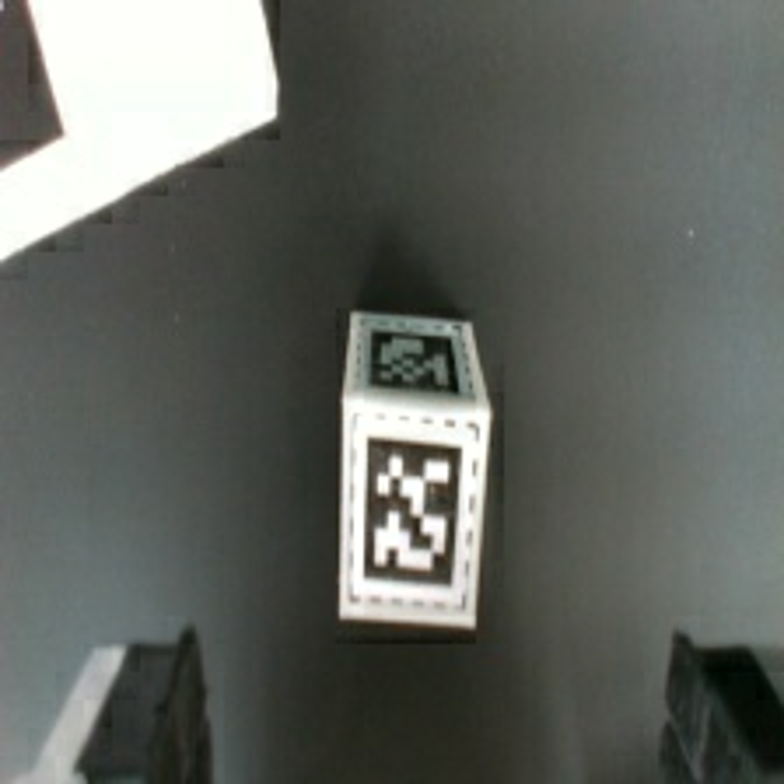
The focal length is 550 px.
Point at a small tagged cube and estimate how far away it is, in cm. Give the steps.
Pixel: (418, 414)
Opposite edges: (346, 469), (486, 472)
Apparent span = sqrt((486 - 346)^2 + (472 - 469)^2) = 140 px
Actual span: about 2.9 cm
Distance from the camera = focal length * actual span / apparent span = 550 * 2.9 / 140 = 11.4 cm
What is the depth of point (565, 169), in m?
0.135
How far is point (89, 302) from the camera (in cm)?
13.9
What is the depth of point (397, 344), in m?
0.132
